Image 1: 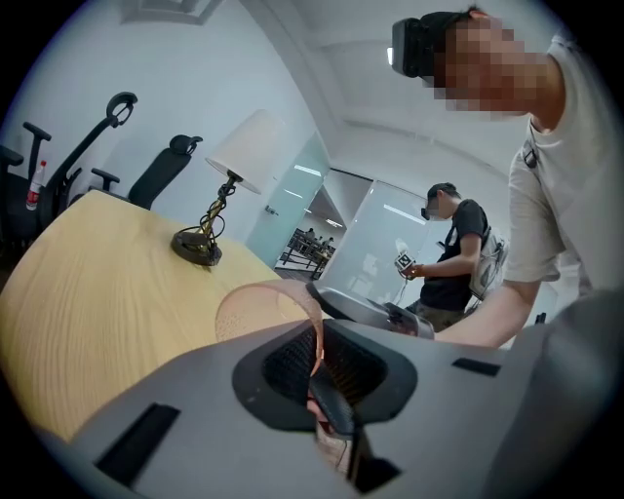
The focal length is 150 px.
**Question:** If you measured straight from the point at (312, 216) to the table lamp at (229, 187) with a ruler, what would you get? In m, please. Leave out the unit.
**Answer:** 3.79

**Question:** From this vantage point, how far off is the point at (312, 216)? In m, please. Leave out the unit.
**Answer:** 4.01

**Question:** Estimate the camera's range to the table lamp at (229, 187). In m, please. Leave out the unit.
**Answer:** 0.30

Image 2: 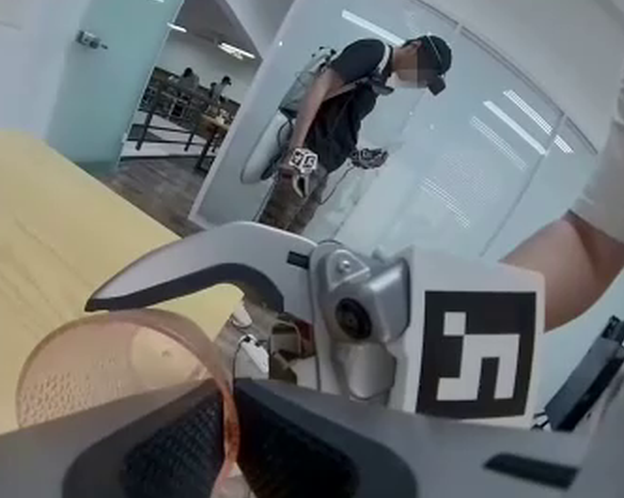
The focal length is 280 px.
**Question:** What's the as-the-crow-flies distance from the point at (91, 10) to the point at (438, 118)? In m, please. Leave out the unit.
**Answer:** 2.35

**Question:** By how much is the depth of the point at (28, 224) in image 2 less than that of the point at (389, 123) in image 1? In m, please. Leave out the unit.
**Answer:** 1.66

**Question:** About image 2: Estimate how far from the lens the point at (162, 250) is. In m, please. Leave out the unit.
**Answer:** 0.11

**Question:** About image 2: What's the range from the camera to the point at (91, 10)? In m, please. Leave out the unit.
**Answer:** 0.99

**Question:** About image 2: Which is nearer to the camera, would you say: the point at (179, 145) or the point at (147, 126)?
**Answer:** point at (147, 126)

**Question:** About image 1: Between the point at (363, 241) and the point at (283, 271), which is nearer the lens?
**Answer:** point at (363, 241)

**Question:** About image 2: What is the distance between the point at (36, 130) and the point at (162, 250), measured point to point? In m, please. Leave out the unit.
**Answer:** 1.92

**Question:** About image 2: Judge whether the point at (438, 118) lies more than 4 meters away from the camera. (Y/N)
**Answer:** N

